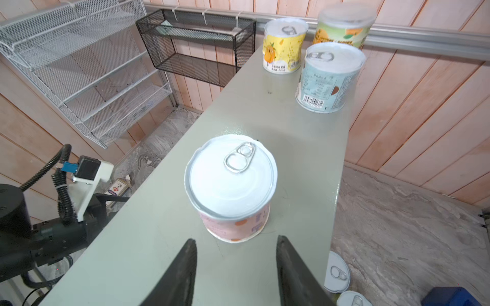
### Along the hand's own axes, what displacement gets it to the pink can @ (230,185), in mm? Use signs: + is right and up and forward.
[0, 6, 43]

